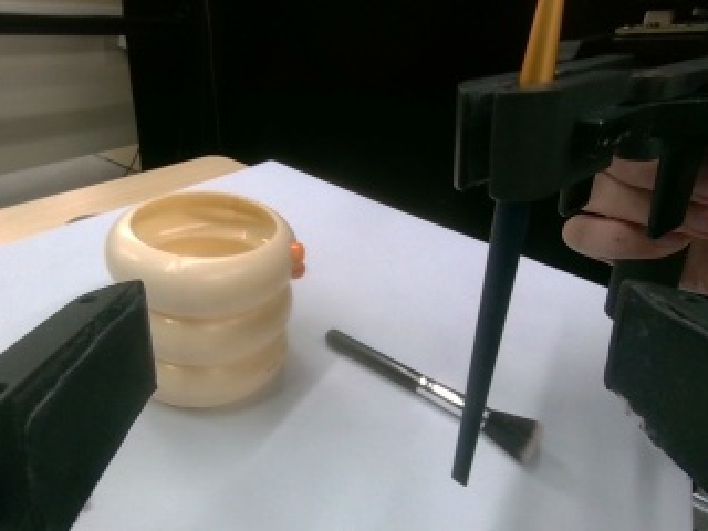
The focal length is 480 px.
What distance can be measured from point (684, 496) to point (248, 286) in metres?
0.28

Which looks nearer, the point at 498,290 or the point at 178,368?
the point at 498,290

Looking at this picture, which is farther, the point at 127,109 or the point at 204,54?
the point at 127,109

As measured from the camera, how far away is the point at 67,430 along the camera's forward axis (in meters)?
0.06

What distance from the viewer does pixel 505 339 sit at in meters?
0.38

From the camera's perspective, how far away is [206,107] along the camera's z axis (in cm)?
142.3

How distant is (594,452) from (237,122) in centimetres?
131.2

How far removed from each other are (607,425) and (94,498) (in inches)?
12.06

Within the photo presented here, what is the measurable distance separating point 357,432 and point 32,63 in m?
1.57

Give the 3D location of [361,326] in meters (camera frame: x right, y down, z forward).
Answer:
(0.005, 0.046, 0.368)

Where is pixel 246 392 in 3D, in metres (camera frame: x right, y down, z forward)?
(-0.063, 0.074, 0.276)

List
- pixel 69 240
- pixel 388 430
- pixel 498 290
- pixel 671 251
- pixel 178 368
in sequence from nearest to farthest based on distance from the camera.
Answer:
pixel 498 290, pixel 671 251, pixel 178 368, pixel 388 430, pixel 69 240

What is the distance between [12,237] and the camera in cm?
41.1

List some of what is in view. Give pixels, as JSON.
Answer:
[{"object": "upright brush", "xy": [492, 321]}]

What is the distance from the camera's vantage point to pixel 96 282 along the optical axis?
357mm

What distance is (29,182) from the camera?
141.1 centimetres

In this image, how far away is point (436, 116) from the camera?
3.183 ft

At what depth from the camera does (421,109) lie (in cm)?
98.3
